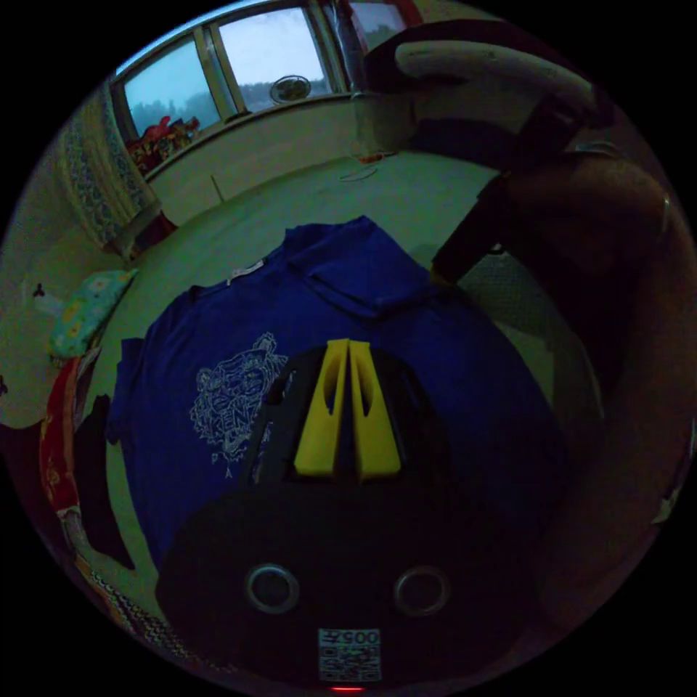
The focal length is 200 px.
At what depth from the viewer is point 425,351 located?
295 mm

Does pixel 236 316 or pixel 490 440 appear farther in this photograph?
pixel 236 316

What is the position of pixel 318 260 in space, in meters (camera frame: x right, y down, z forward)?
(-0.077, -0.219, 0.442)

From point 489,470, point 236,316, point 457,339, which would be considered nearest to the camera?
point 489,470

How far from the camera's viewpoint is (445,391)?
0.26 metres

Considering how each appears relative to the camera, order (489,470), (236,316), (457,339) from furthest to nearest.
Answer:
(236,316), (457,339), (489,470)

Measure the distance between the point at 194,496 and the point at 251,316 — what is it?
0.37m

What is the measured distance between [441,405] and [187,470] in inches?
17.29

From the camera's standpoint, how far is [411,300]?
0.34 meters

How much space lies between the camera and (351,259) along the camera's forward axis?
0.42 metres

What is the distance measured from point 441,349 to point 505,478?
0.678 feet

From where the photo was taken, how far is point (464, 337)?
0.940 ft

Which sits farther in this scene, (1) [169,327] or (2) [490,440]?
(1) [169,327]

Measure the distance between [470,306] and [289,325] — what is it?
1.080 ft

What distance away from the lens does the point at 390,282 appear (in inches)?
14.52

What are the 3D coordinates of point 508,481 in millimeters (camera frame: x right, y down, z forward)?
(204, 164, 186)

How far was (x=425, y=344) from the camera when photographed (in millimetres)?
300

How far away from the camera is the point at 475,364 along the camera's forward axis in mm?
265

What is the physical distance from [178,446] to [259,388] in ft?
0.72

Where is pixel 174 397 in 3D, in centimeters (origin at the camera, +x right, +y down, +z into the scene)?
(-38.3, 9.3, 33.6)

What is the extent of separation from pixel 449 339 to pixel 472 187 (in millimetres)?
893

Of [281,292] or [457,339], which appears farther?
[281,292]

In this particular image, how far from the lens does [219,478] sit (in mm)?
249
